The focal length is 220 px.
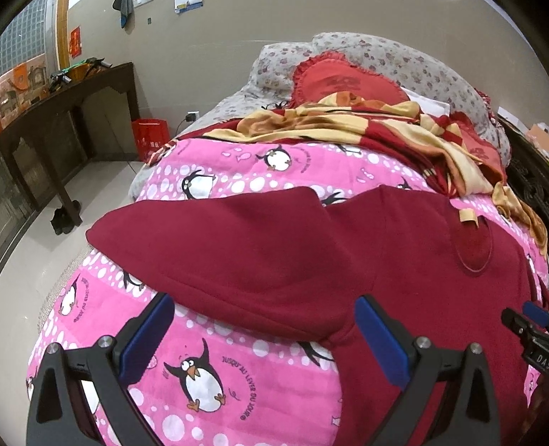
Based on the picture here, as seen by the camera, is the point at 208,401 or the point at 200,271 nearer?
the point at 208,401

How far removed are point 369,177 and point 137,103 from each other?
1655 mm

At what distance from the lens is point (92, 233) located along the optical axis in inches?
9.74

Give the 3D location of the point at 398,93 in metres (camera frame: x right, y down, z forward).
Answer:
(0.381, -0.396, 0.504)

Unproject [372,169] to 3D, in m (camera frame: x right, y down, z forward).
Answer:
(0.137, -0.076, 0.280)

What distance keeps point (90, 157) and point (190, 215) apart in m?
2.211

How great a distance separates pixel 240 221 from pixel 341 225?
10.4 cm

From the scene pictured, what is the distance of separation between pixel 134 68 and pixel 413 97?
63.75 inches

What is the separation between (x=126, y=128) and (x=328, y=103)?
1.547m

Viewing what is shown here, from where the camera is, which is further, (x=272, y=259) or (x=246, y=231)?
(x=246, y=231)

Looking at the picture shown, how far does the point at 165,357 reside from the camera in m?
0.134

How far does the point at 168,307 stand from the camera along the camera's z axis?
0.096 metres

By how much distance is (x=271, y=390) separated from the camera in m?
0.135

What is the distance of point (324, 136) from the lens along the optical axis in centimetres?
30.4

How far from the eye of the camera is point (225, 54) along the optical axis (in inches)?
36.62

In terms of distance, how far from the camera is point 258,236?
202 millimetres

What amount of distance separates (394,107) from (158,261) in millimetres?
563

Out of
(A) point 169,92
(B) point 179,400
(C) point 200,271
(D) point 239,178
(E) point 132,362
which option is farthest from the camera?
(A) point 169,92

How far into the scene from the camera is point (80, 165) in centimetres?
139.3

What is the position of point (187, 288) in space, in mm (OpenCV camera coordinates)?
(-71, 54, 164)

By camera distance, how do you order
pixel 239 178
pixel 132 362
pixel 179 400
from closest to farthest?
pixel 132 362 < pixel 179 400 < pixel 239 178

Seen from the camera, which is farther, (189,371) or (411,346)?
(189,371)

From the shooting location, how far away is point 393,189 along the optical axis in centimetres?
23.1
